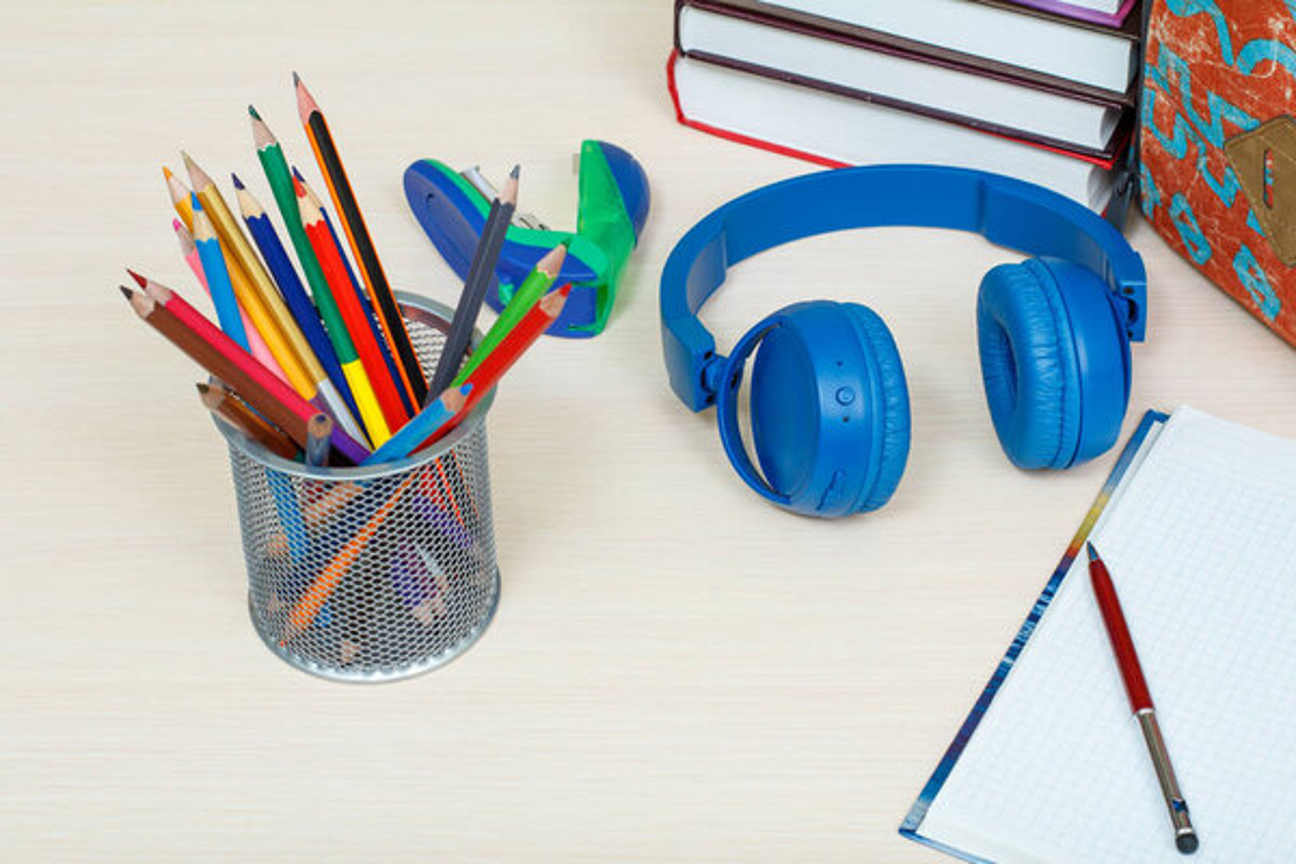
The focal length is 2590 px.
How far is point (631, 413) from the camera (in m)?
0.90
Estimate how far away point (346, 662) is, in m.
0.80
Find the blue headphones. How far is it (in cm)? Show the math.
Location: (860, 357)
Endpoints: (666, 357), (1145, 309)
Apparent size = sqrt((1145 - 666)^2 + (357 - 309)^2) = 481 px
Actual size ≈ 15.7 cm
Distance = focal length * actual size / apparent size = 2590 * 15.7 / 481 = 84.5 cm
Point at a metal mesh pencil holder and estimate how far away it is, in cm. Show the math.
Location: (372, 545)
Endpoints: (312, 670), (450, 312)
Apparent size = sqrt((450 - 312)^2 + (670 - 312)^2) = 384 px
Actual size ≈ 11.7 cm
Distance = focal length * actual size / apparent size = 2590 * 11.7 / 384 = 78.9 cm
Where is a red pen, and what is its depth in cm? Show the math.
Location: (1141, 700)
Endpoints: (1089, 545), (1191, 854)
Apparent size = sqrt((1191 - 1089)^2 + (854 - 545)^2) = 325 px
Actual size ≈ 9.9 cm
Distance = focal length * actual size / apparent size = 2590 * 9.9 / 325 = 78.9 cm
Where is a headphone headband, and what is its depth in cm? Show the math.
Location: (878, 208)
Endpoints: (662, 273), (1111, 225)
Apparent size = sqrt((1111 - 662)^2 + (273 - 225)^2) = 452 px
Actual size ≈ 16.6 cm
Distance = focal length * actual size / apparent size = 2590 * 16.6 / 452 = 95.1 cm
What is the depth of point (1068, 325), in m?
0.83
